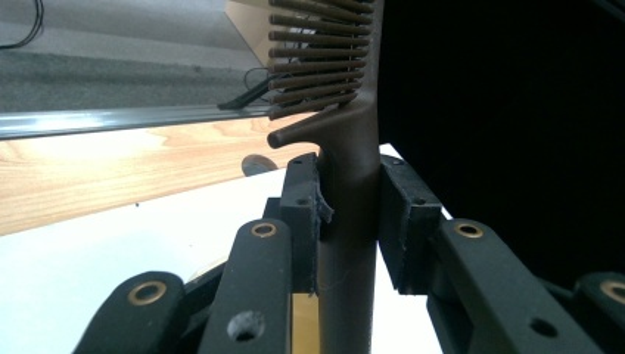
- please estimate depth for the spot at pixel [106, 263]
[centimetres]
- 23.0 cm
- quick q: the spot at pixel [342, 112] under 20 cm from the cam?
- yep
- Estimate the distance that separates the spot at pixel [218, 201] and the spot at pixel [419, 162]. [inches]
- 42.3 in
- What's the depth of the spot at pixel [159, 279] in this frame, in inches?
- 2.4 in
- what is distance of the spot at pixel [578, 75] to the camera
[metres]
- 0.868 m
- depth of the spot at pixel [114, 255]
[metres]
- 0.235 m
